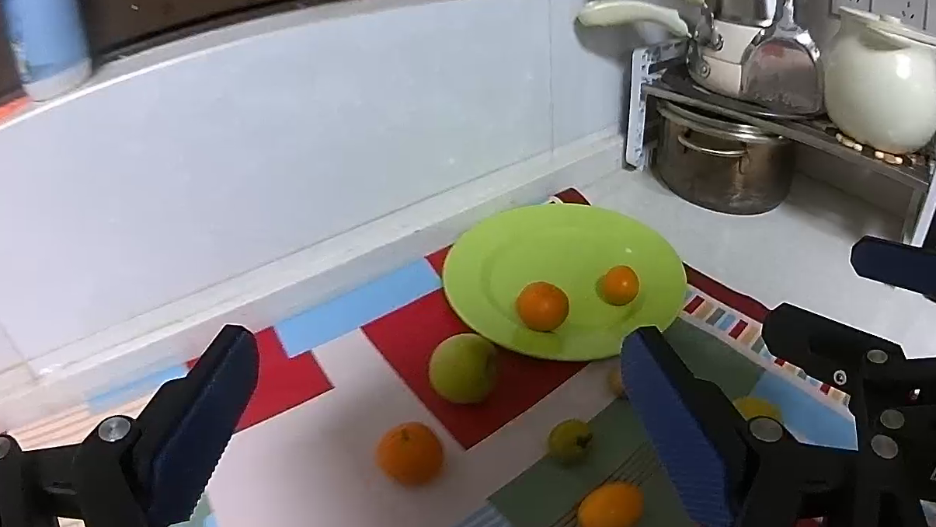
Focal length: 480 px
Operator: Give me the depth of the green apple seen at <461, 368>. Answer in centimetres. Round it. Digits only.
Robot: 30
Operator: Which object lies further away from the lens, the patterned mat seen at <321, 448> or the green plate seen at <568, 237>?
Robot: green plate
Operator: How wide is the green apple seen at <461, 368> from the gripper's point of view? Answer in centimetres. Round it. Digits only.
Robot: 5
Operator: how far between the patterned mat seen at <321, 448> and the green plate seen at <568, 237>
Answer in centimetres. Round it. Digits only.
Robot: 31
